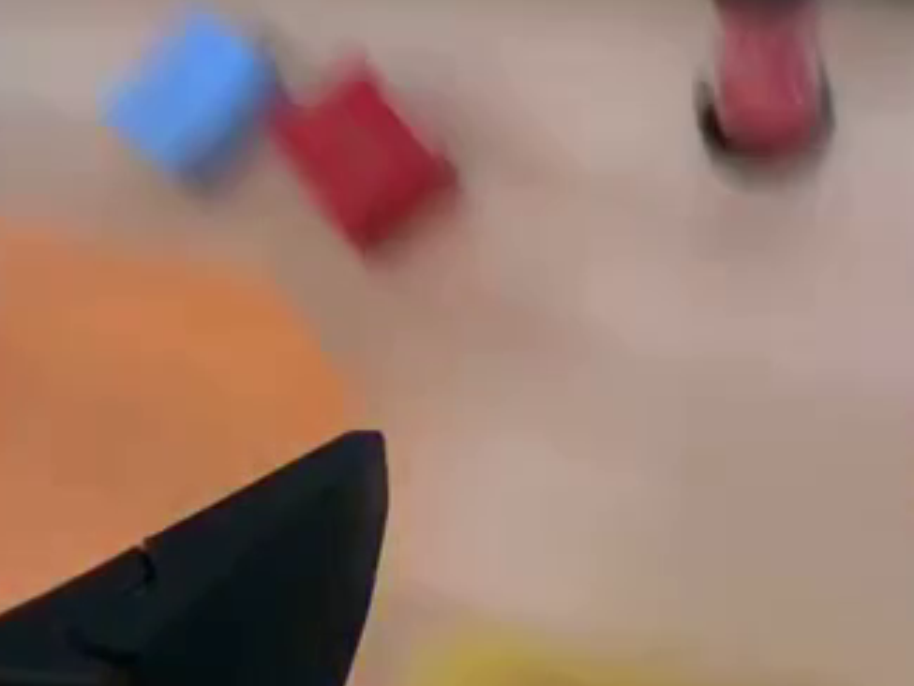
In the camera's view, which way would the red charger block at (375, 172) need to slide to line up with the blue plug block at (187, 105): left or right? left
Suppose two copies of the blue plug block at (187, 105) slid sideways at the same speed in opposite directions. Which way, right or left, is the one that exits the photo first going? left
